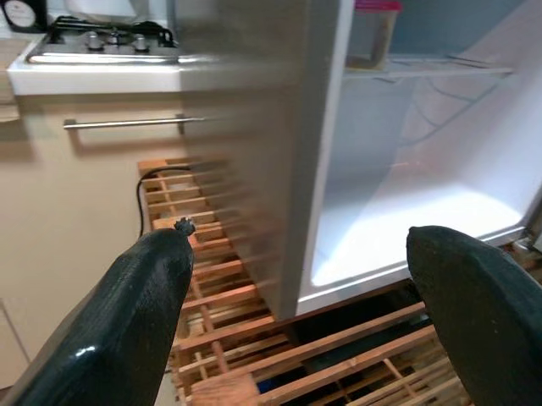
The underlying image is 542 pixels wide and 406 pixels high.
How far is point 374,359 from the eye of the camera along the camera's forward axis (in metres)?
0.331

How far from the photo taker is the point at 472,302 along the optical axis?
0.236 feet

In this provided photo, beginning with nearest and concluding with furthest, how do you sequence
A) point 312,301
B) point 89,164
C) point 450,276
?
point 450,276 < point 312,301 < point 89,164

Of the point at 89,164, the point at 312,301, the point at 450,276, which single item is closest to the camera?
the point at 450,276

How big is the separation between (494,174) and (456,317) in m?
0.516

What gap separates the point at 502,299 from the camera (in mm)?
64

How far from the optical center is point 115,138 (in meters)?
0.613

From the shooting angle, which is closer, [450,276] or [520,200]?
[450,276]

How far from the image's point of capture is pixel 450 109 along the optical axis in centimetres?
55.1

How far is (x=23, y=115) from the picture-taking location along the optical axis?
541mm

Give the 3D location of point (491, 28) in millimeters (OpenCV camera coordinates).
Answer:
(299, -240, 471)

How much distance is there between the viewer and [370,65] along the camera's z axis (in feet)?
1.235

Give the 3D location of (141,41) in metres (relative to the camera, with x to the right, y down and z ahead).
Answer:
(-0.245, -0.297, 0.633)

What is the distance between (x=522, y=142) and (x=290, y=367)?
421mm

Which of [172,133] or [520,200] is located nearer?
[520,200]

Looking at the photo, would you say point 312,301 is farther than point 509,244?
No

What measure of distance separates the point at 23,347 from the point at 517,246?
986 mm

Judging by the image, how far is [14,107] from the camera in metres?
0.516

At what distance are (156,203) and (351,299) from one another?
1.158ft

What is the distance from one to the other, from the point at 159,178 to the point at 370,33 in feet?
1.395

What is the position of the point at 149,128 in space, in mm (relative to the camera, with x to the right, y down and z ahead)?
(-226, -136, 627)

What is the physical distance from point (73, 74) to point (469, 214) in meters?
0.648

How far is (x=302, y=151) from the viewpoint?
10.43 inches
